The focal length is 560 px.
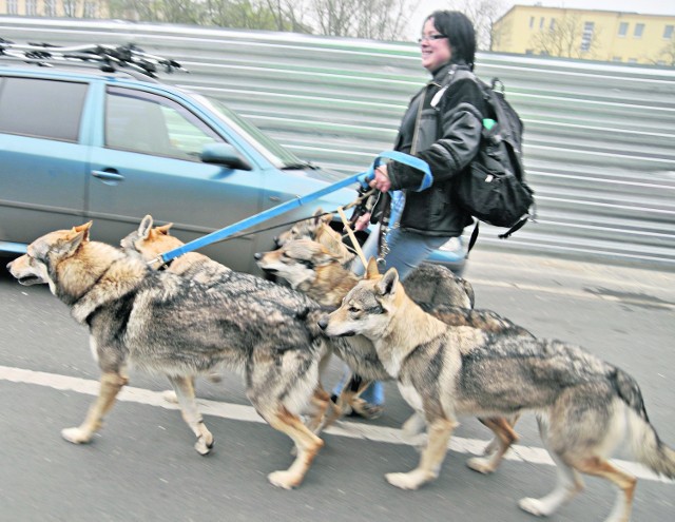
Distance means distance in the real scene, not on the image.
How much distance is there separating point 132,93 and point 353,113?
4.65 m

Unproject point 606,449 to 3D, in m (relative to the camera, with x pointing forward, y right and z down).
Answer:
(2.73, 1.30, 0.91)

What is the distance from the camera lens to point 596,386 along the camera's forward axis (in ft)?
8.93

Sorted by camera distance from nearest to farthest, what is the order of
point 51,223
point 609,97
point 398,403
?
point 398,403, point 51,223, point 609,97

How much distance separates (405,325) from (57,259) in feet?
6.53

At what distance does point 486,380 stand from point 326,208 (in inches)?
108

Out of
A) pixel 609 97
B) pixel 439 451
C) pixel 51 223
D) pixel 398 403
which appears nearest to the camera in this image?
pixel 439 451

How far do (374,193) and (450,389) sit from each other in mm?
1612

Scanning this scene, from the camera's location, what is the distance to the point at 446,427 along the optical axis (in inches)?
118

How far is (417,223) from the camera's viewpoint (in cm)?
341

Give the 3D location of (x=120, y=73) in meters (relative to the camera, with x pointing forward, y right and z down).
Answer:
(5.56, -2.14, -1.85)

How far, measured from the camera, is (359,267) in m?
4.11

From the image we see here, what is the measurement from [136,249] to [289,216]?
4.84 ft

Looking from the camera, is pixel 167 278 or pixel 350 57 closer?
pixel 167 278

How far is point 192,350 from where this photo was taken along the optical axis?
3.09 metres

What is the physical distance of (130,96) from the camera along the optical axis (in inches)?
210

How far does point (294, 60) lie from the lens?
30.4 feet

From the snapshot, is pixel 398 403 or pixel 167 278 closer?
pixel 167 278

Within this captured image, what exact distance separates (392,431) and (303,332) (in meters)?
1.09

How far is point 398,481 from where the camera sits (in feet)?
10.0

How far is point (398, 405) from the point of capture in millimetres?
4062

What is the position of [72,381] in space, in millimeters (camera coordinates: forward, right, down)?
(3789, -1781, 807)

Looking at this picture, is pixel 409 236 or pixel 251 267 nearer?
pixel 409 236
